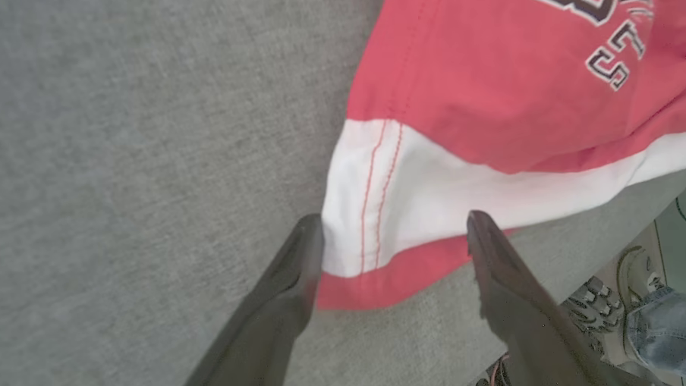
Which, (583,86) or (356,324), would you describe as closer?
(583,86)

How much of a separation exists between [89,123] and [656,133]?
22.1cm

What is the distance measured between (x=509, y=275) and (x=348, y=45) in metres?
0.089

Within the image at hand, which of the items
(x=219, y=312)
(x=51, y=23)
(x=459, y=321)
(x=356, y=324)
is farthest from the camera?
(x=459, y=321)

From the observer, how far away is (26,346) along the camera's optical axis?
100mm

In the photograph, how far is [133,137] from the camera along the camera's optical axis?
0.342 ft

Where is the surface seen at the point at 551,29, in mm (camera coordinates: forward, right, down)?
(105, 63, -50)

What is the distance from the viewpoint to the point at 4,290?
98 millimetres

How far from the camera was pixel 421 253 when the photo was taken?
0.127 meters

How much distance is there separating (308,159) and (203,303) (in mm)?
54

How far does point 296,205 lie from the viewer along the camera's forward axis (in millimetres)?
124

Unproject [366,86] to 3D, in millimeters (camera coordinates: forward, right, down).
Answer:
(108, 7, -31)

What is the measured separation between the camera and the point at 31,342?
0.331 ft

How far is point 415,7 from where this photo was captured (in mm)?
112

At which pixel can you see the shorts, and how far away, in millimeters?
(515,54), 106 millimeters

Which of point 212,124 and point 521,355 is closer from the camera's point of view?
point 521,355

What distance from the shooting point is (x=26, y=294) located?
99mm

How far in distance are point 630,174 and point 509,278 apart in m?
0.131
